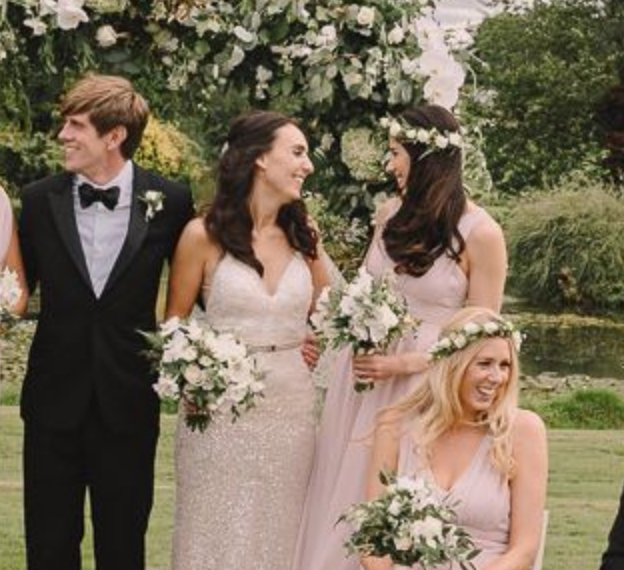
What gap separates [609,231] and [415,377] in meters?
21.3

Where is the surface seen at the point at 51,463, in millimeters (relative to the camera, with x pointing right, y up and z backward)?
(-985, -673, -6000)

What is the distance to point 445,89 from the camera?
22.4ft

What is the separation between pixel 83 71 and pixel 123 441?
172cm

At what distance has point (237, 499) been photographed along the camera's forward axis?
6.03m

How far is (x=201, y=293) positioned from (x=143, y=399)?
474mm

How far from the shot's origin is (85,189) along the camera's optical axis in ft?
19.7

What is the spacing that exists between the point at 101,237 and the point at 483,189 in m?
1.71

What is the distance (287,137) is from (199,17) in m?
1.07

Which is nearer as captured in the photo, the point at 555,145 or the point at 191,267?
the point at 191,267

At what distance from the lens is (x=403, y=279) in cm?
601

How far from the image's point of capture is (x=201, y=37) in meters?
6.78

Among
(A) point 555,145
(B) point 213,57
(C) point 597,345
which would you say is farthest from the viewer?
(A) point 555,145

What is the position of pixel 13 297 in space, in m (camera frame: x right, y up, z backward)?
(-1.07, -0.04, -5.70)

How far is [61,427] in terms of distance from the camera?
594 centimetres

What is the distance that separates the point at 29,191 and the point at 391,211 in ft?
4.53

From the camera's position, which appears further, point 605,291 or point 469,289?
point 605,291

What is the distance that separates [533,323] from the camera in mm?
24043

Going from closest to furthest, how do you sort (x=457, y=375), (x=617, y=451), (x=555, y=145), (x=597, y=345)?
1. (x=457, y=375)
2. (x=617, y=451)
3. (x=597, y=345)
4. (x=555, y=145)

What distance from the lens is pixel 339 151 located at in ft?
22.6

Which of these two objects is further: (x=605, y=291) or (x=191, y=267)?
(x=605, y=291)

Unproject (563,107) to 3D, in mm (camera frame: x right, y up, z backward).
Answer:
(5309, 3772, -35157)

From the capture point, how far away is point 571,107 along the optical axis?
35.2 metres
